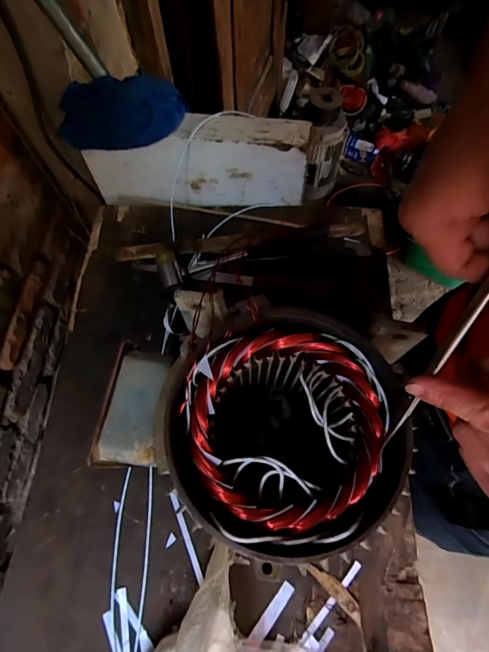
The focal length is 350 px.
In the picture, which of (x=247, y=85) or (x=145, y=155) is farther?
(x=247, y=85)

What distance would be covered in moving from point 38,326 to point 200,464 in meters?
0.606

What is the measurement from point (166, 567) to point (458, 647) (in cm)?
115.0

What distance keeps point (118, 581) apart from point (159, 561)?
0.048 metres

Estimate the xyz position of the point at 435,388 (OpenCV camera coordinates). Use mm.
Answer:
(119, 39, 221)

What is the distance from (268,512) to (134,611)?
0.266m

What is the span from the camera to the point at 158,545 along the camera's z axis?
1.380ft

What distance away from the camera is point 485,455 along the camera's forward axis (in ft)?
0.743

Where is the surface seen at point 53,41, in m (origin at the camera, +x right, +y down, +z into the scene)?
(-0.280, -0.417, 0.519)

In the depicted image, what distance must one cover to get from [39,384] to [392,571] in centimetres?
71.4

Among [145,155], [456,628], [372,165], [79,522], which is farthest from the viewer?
[372,165]

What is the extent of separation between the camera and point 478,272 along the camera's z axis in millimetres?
207

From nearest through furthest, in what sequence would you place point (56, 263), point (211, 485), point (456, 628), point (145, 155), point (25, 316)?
point (211, 485)
point (145, 155)
point (25, 316)
point (56, 263)
point (456, 628)

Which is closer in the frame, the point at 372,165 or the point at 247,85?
the point at 247,85

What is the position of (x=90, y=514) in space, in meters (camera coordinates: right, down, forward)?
(-0.186, 0.228, 0.429)

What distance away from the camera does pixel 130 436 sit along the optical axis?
1.032 ft

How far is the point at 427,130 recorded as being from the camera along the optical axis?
4.714 ft

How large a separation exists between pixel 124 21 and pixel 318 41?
105.2 cm

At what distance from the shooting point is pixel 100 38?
559 mm

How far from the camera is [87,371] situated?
0.500m

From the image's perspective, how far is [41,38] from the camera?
51.4cm

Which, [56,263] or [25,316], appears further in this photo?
[56,263]

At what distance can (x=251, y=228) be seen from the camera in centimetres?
58.7
